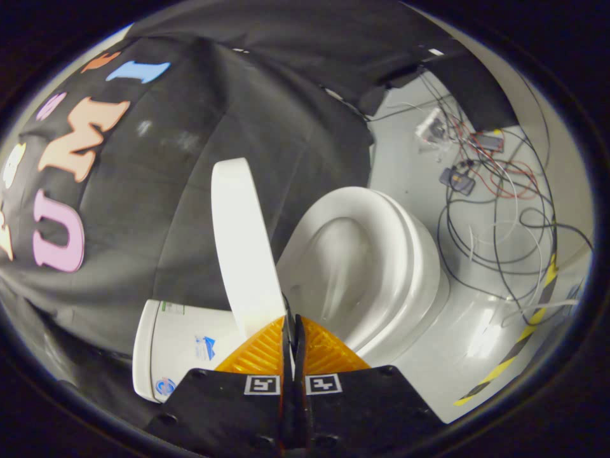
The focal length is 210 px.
[INFO] measured depth of the toilet lid near (243, 245) (inches): 5.3
[INFO] camera depth of the spot at (310, 332) (inches): 4.5
[INFO] the spot at (263, 280) depth value (inches): 5.2
[INFO] the spot at (122, 179) depth (from camera) (inches): 17.9
[INFO] further back: the spot at (254, 286) or the spot at (177, 202): spot at (177, 202)
